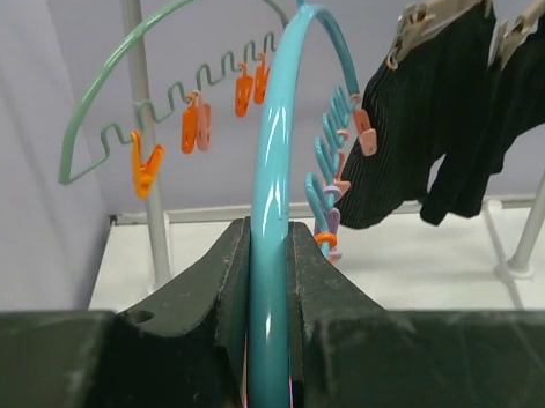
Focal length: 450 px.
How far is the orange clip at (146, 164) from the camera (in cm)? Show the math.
True span ≈ 3.0 cm
Edges: (132, 165), (159, 164)
Span in pixels = sqrt((159 - 132)^2 + (165 - 164)^2) = 27 px
Depth = focal length * true span / span in pixels = 450 * 3.0 / 27 = 50.0 cm
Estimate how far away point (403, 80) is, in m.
0.466
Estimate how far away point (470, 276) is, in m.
0.808
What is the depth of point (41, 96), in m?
0.633
